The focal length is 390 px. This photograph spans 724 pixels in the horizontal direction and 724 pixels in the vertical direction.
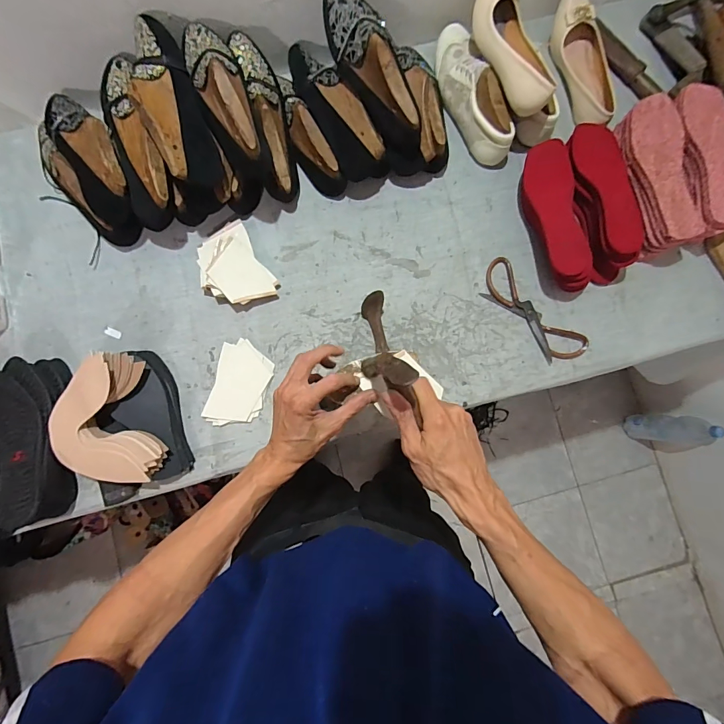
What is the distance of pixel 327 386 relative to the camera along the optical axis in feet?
1.441

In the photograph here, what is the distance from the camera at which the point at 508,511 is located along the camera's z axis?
393mm

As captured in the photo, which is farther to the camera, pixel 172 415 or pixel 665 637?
pixel 665 637

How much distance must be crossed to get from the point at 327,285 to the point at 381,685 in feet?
1.895

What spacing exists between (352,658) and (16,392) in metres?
0.654

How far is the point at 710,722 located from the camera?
0.909ft

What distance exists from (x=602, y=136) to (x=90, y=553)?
1871 millimetres

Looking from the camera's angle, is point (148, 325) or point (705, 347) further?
point (705, 347)

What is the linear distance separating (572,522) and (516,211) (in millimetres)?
1121

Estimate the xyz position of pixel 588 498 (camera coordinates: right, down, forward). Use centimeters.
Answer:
(78.1, 47.0, 134.8)

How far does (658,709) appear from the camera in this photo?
0.306m

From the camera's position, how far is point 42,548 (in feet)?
3.975

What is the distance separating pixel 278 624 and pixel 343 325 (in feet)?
1.580

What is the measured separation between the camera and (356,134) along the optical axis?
0.626 metres

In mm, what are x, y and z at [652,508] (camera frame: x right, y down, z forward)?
(999, 506, 1346)

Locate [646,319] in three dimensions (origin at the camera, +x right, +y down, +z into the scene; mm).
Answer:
(502, -76, 691)

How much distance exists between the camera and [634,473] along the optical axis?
135.9 centimetres

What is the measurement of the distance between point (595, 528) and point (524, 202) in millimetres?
1181

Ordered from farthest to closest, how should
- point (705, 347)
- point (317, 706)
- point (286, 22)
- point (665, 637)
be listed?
point (665, 637) → point (705, 347) → point (286, 22) → point (317, 706)

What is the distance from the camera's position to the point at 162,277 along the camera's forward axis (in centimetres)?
67.7

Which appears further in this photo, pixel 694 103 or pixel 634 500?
pixel 634 500

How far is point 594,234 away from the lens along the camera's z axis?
66.6 centimetres

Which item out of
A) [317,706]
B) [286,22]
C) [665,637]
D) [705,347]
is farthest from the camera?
[665,637]
